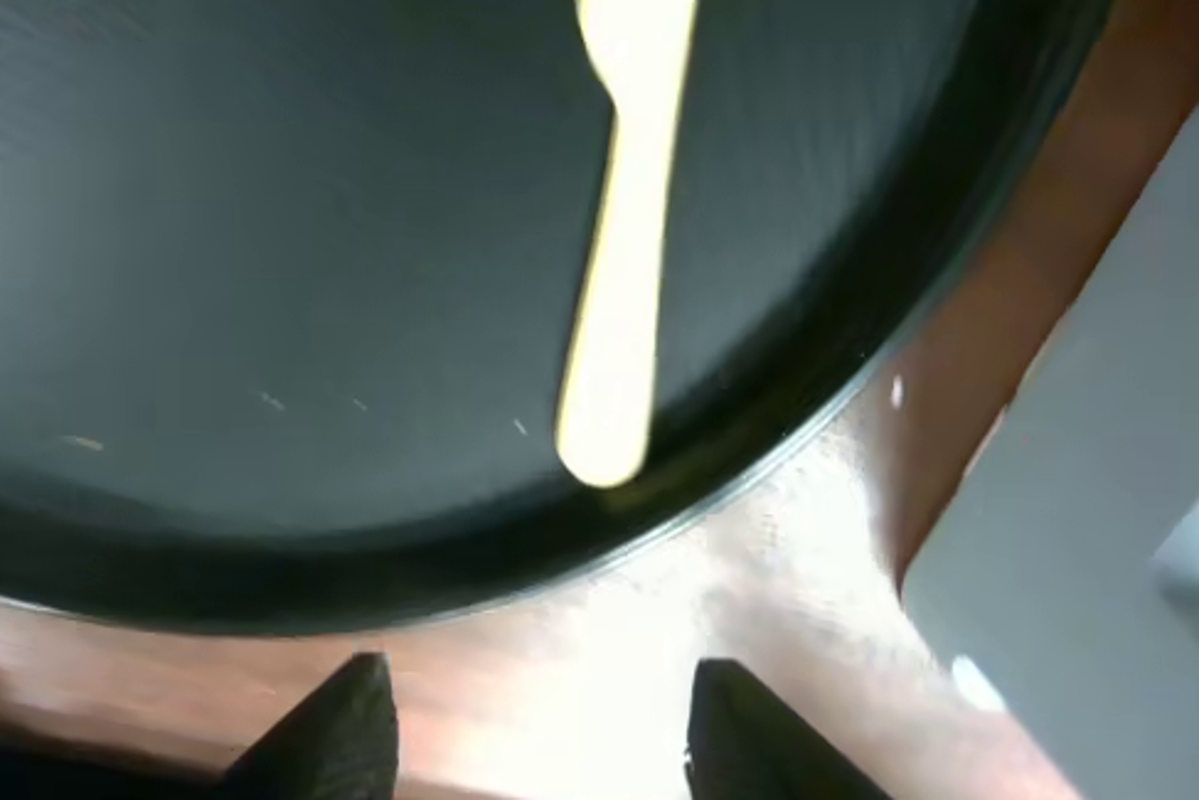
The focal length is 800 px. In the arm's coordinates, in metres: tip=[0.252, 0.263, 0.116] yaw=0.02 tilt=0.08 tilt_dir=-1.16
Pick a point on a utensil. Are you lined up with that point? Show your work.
Utensil: at (621, 235)
Going straight down, the gripper lands at: (529, 302)
Error right in the picture ≈ 0.022 m
Error up in the picture ≈ 0.019 m
Picture right, in the arm's axes = (cos(yaw), sin(yaw)) = (cos(0.02), sin(0.02)) = (1.000, 0.020)
Picture up, in the arm's axes = (-sin(yaw), cos(yaw)) = (-0.020, 1.000)
Move = error right · picture right + error up · picture up = 0.022 · (1.000, 0.020) + 0.019 · (-0.020, 1.000) = (0.022, 0.019) m
Target = tip + move = (0.252, 0.263) + (0.022, 0.019) = (0.274, 0.282) m
Distance to move = √(0.022² + 0.019²) = 0.029 m
Lined up (within 0.02 m)? 0.029 ≥ 0.02, so no
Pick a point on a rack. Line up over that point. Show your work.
Rack: at (1141, 530)
Going straight down, the gripper lands at: (529, 302)
Error right in the picture ≈ 0.128 m
Error up in the picture ≈ -0.028 m
Picture right, in the arm's axes = (cos(yaw), sin(yaw)) = (cos(0.02), sin(0.02)) = (1.000, 0.020)
Picture up, in the arm's axes = (-sin(yaw), cos(yaw)) = (-0.020, 1.000)
Move = error right · picture right + error up · picture up = 0.128 · (1.000, 0.020) + (-0.028) · (-0.020, 1.000) = (0.129, -0.025) m
Target = tip + move = (0.252, 0.263) + (0.129, -0.025) = (0.381, 0.238) m
Distance to move = √(0.129² + (-0.025)²) = 0.131 m
Lined up before moving (within 0.02 m)? 0.131 ≥ 0.02, so no
